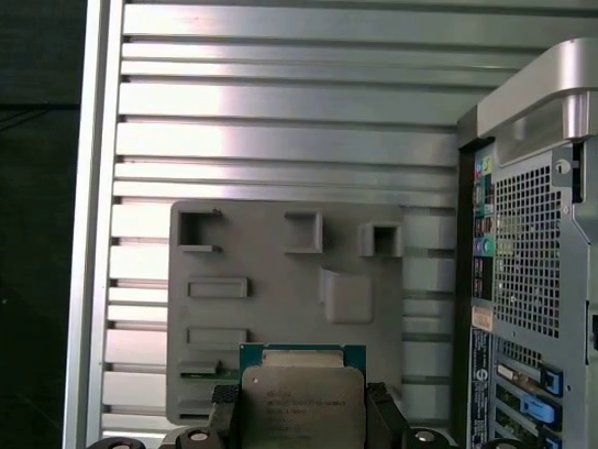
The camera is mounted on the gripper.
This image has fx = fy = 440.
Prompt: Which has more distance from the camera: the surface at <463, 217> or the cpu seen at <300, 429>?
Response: The surface at <463, 217>, by depth.

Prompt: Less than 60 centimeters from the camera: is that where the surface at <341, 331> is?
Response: yep

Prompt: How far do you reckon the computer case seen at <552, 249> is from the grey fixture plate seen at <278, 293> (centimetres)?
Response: Somewhere around 22.2 centimeters.

